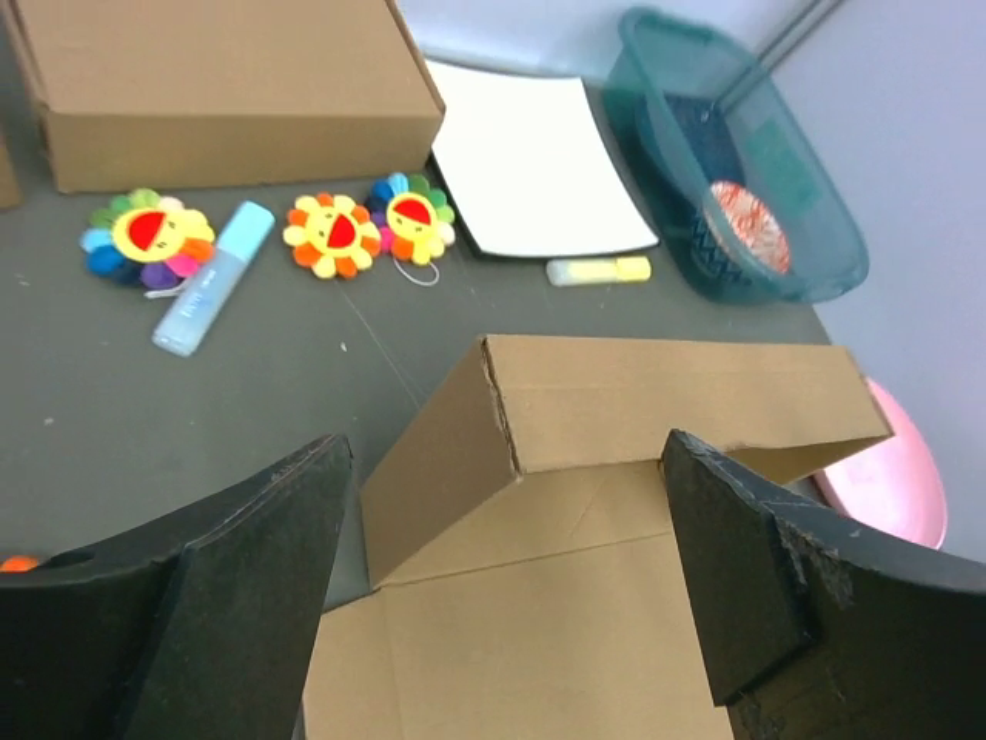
Ranking the rainbow flower toy at pixel (412, 211) and the blue marker at pixel (193, 312) by distance from the camera, which comes out farther?
the rainbow flower toy
How far does the box at pixel (193, 93) lie from the point of view of this shot? Answer in inches. Round it.
14 inches
